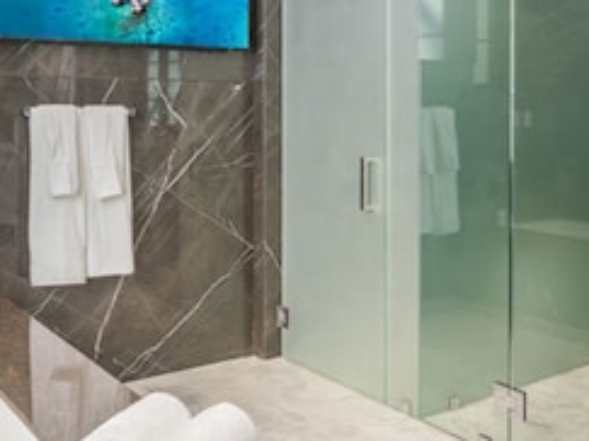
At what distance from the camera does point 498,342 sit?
3.07 metres

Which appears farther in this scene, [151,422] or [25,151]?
[25,151]

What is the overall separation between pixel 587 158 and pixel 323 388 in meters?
1.55

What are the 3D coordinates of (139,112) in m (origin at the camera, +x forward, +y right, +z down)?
(3.26, -0.72, -0.50)

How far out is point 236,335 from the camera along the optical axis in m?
3.79

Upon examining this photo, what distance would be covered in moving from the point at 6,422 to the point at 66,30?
1.69 m

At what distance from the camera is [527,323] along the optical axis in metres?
3.10

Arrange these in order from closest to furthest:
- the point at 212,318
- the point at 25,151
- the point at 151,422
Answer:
the point at 151,422 < the point at 25,151 < the point at 212,318

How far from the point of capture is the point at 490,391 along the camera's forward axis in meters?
3.07

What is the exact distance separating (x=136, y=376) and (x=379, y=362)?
3.65 ft

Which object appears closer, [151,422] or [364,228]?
[151,422]

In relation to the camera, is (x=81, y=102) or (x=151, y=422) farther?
(x=81, y=102)

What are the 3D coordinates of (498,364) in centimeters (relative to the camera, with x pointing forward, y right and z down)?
(306, 78, 54)

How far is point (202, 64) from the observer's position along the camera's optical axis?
3419mm

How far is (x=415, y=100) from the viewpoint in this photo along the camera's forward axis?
10.1ft

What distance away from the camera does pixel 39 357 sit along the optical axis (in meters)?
2.23

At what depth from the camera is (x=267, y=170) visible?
369 centimetres

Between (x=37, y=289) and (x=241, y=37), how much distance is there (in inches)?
59.1

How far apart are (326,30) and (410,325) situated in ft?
4.56

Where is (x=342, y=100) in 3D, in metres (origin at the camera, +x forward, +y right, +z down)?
(3.36, 0.22, -0.56)

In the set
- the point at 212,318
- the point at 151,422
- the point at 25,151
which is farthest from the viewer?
the point at 212,318

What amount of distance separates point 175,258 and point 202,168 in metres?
0.45

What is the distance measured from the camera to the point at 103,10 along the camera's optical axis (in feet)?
9.92
